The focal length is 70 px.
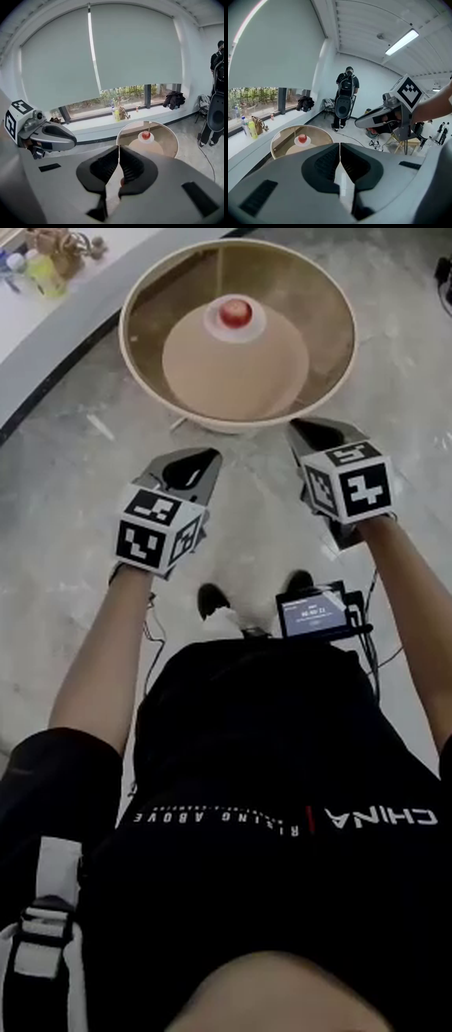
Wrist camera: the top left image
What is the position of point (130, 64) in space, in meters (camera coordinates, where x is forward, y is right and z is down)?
(0.889, 0.288, -0.765)

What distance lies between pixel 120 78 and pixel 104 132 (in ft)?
3.140

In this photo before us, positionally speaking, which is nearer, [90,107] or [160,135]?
[160,135]

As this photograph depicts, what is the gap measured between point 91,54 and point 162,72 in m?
1.288

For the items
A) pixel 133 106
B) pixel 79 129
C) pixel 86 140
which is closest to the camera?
pixel 79 129

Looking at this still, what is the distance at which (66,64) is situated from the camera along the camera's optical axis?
2.708 feet

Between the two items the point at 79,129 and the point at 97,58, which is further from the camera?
the point at 79,129

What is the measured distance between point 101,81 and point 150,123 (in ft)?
3.166

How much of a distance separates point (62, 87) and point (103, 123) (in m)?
0.942

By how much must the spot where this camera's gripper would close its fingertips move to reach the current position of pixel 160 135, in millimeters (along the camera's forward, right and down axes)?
(499, 533, 217)

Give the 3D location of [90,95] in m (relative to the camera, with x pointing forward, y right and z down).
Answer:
(1.068, -0.362, -0.279)

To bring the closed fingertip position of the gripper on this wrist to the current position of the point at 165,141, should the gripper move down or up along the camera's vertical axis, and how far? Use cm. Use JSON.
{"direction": "down", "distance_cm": 25.6}

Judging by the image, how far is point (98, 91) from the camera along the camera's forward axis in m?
1.053

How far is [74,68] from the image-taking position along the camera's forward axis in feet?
2.850

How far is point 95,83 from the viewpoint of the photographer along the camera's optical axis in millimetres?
999

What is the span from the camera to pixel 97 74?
0.944 metres

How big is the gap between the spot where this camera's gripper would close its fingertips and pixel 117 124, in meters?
1.007

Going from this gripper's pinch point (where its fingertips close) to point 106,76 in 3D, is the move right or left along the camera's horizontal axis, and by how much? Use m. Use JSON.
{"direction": "left", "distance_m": 0.095}

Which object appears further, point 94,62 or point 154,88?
point 154,88

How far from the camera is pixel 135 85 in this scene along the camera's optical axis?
40.68 inches

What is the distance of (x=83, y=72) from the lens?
90.9 centimetres

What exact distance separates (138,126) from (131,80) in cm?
73.9

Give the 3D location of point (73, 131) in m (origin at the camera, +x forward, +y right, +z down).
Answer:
(1.100, -0.696, 0.348)

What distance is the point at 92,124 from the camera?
1.169m

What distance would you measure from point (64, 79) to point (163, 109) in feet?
6.422

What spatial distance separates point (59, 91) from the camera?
998 mm

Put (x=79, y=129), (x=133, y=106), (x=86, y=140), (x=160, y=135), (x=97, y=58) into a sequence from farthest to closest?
(x=133, y=106), (x=86, y=140), (x=79, y=129), (x=97, y=58), (x=160, y=135)
